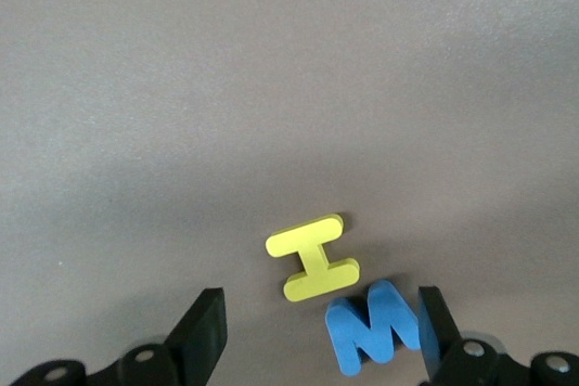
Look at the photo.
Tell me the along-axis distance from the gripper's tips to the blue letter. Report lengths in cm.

Around 0.5 centimeters.

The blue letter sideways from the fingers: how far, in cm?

2.8 centimeters to the right.

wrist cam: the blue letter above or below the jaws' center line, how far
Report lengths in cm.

1.0 centimeters down.

